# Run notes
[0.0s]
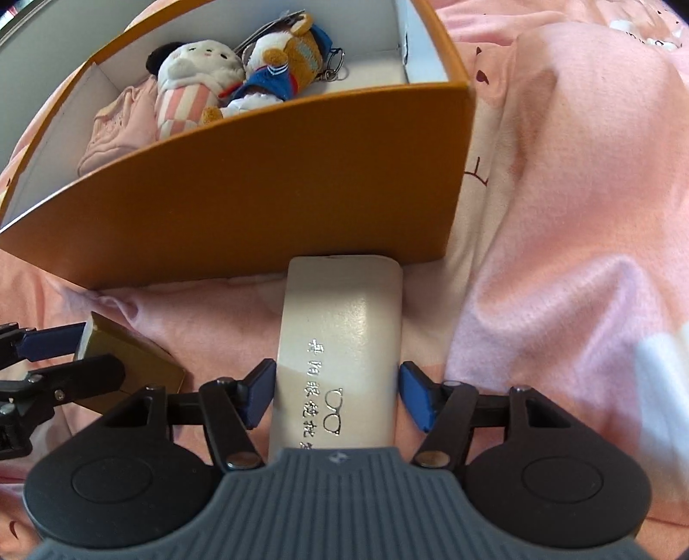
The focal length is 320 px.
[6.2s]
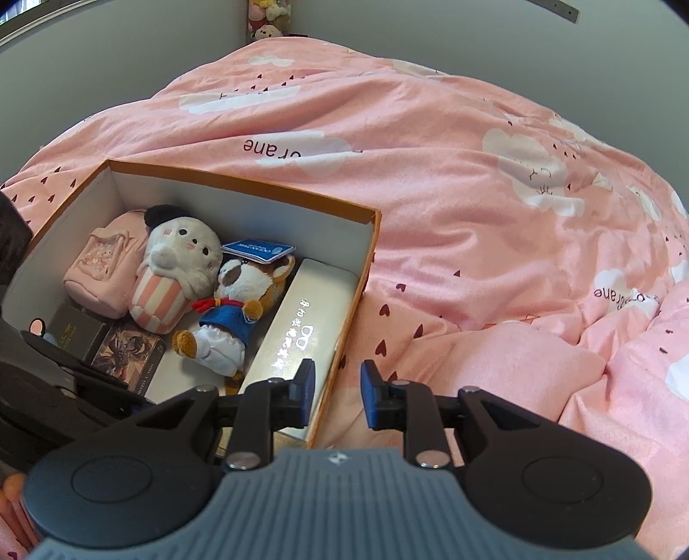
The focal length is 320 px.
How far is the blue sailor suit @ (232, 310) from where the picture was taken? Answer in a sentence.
That's 24.5 cm.
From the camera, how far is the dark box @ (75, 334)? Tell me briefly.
Looks like 23.7 cm.
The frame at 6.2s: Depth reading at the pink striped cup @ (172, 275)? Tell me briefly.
About 25.2 cm from the camera.
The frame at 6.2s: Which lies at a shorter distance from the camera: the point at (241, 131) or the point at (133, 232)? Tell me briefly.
The point at (133, 232), it seems.
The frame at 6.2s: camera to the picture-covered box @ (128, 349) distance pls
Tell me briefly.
24.6 cm.
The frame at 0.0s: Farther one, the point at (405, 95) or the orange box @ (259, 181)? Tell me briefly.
Looks like the orange box @ (259, 181).
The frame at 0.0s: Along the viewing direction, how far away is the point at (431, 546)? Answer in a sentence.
It's roughly 3.6 cm from the lens.
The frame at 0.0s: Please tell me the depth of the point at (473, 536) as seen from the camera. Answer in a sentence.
It's 3.7 cm away.
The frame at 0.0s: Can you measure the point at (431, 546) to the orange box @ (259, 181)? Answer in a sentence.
They're about 10.9 cm apart.
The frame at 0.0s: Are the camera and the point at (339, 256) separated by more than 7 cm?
yes
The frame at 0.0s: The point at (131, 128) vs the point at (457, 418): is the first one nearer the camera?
no
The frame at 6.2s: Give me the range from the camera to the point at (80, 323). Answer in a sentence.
Its depth is about 24.5 cm.
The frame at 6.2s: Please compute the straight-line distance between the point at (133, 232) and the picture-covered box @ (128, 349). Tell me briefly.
About 11.5 cm apart.
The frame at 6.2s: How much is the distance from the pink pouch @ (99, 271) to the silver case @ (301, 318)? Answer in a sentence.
It's about 20.4 cm.
